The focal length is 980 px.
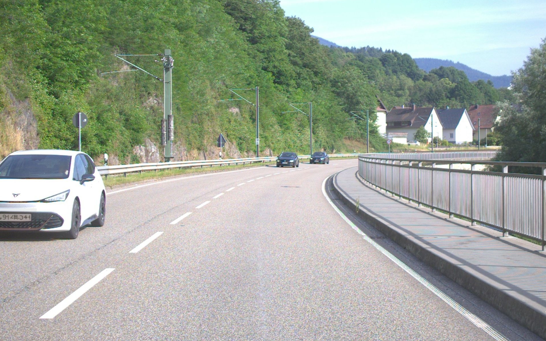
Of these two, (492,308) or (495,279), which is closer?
(492,308)

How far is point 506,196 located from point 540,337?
308 inches

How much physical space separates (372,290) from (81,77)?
61.2 metres

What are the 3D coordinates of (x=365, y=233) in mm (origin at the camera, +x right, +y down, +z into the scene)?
(1824, 1222, 19293)

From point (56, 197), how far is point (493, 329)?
34.3ft

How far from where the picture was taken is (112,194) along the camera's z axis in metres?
19.8

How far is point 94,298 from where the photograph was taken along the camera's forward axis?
10146 mm

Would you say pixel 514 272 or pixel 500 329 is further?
pixel 514 272

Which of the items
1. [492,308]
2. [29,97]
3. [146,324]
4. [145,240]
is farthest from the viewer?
[29,97]

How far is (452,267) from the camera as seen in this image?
41.1 ft

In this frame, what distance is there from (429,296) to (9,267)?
217 inches

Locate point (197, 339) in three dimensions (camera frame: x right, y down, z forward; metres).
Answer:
(-0.61, 1.37, 8.01)

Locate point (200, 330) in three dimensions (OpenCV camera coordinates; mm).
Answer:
(-625, 1376, 8489)

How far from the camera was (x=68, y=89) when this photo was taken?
219ft

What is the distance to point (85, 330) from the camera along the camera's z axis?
8.35 meters

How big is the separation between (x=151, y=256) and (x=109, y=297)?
3.98 meters

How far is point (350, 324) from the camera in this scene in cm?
884

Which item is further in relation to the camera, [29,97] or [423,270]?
[29,97]

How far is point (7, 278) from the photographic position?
1169 cm

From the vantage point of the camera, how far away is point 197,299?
10217 mm

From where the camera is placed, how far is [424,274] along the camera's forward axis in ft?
41.8

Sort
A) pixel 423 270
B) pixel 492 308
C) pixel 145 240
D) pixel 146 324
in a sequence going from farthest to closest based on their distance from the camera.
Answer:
pixel 145 240 → pixel 423 270 → pixel 492 308 → pixel 146 324

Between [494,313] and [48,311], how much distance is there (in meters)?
4.28
